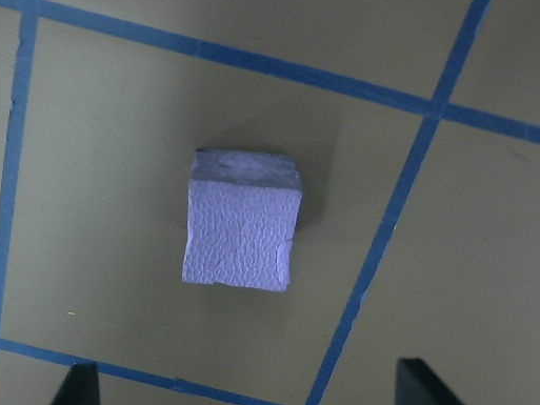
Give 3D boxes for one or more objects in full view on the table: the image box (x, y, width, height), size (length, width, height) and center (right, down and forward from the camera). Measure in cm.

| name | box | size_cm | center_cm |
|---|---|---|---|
| purple cube | [183, 149, 118, 142] | [5.9, 5.5, 6.5] | [-1.7, 0.5, 27.6] |

